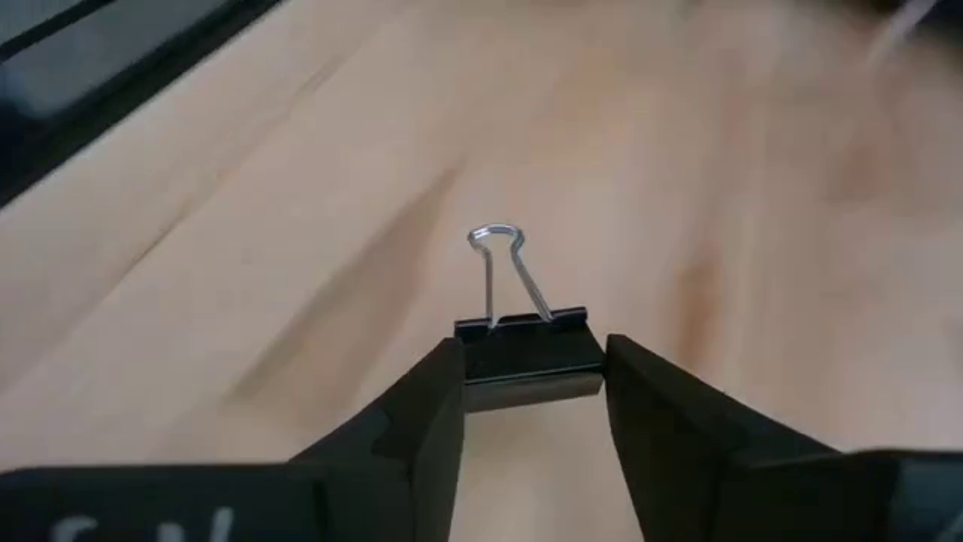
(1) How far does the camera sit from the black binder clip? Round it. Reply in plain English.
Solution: That's 4 in.
